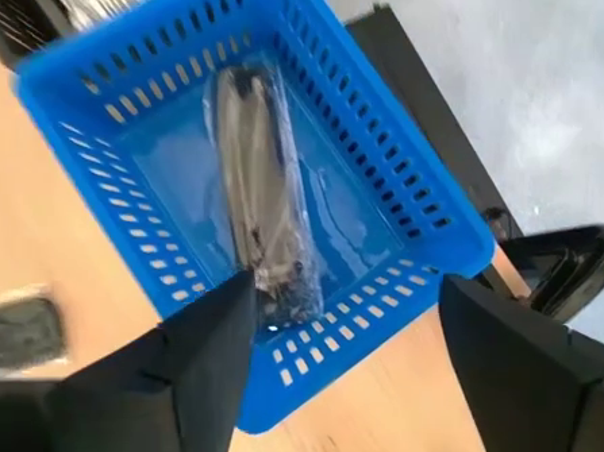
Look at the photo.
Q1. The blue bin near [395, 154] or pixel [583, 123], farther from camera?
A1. pixel [583, 123]

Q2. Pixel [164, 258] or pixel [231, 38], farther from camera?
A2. pixel [231, 38]

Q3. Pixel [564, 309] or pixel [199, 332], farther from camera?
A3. pixel [564, 309]

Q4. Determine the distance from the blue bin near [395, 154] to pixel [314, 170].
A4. 4.7 cm

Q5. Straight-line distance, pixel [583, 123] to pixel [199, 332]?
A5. 137.6 cm

